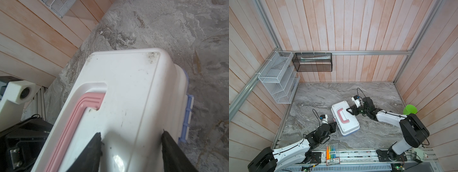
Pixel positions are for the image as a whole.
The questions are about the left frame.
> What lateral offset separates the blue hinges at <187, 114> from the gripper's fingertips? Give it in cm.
Measured sideways from the fingers, the position of the blue hinges at <187, 114> is 6.4 centimetres to the right.
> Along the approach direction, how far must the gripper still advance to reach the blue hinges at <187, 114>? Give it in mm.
The fingertips would come level with the blue hinges at <187, 114> after a forward move of 23 millimetres.
